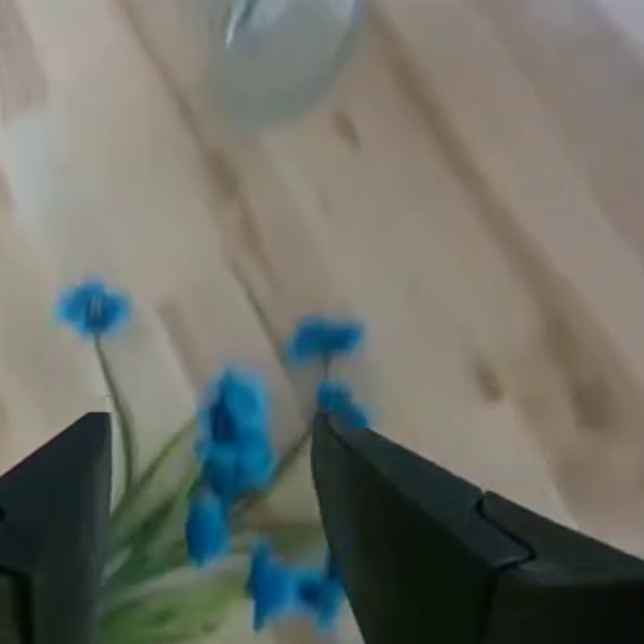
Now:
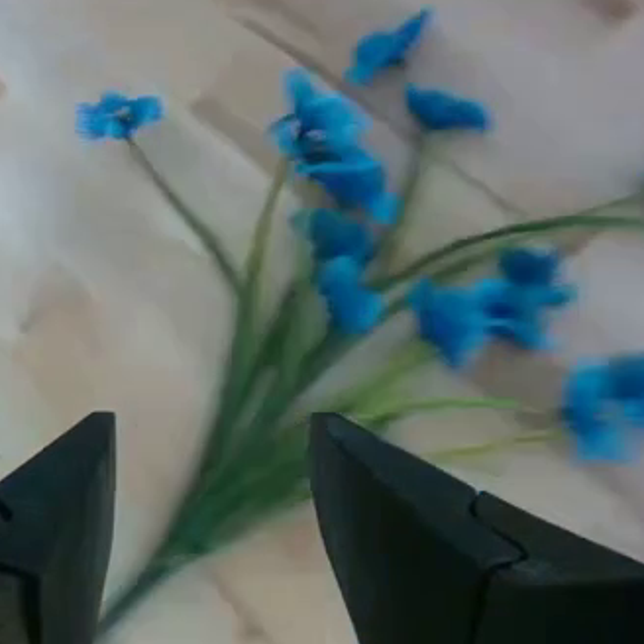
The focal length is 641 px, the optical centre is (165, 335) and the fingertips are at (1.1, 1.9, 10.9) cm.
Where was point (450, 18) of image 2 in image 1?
[379, 343]
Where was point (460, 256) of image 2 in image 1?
[302, 534]
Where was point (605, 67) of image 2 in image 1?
[468, 431]
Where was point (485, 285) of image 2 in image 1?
[310, 571]
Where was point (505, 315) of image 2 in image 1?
[309, 598]
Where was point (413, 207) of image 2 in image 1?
[286, 474]
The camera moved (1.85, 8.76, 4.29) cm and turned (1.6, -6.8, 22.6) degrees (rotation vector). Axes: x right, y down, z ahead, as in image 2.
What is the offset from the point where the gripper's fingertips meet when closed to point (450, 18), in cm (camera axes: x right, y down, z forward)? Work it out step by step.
In image 1: (379, 343)
Lens distortion: small
Without the rotation = (379, 343) rotated by (-1.6, 6.8, -22.6) degrees = (454, 259)
Disparity in y = 259 - 18 = 241 px
Pixels from centre = 259 - 335 = -76 px
Depth = (focal length * move down - pixels from centre * move ahead) / disparity = (641 * 8.76 - (-76) * 4.29) / 241 = (5615.16 - (-326.04)) / 241 = 5941.2 / 241 = 24.7 cm
Right of the camera: about 11.1 cm
Down from the camera: about -12.4 cm
Offset = (right, down, depth) - fingertips = (11.1, -12.4, 24.7) - (1.1, 1.9, 10.9) = (10.0, -14.3, 13.8) cm
Between the fingers? no
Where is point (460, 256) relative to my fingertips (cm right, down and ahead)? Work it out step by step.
In image 1: (302, 534)
Lens distortion: small
Without the rotation = (302, 534) rotated by (-1.6, 6.8, -22.6) degrees = (457, 475)
Disparity in y = 475 - 256 = 219 px
Pixels from centre = 475 - 335 = 140 px
Depth = (focal length * move down - pixels from centre * move ahead) / disparity = (641 * 8.76 - 140 * 4.29) / 219 = (5615.16 - 600.6) / 219 = 5014.56 / 219 = 22.9 cm
Right of the camera = (x - centre x) * depth / focal length = (460 - 165) * 22.9 / 641 = 10.5 cm
Down from the camera = (y - centre y) * depth / focal length = (256 - 335) * 22.9 / 641 = -2.8 cm
Offset = (right, down, depth) - fingertips = (10.5, -2.8, 22.9) - (1.1, 1.9, 10.9) = (9.4, -4.7, 12.0) cm
Between the fingers? no
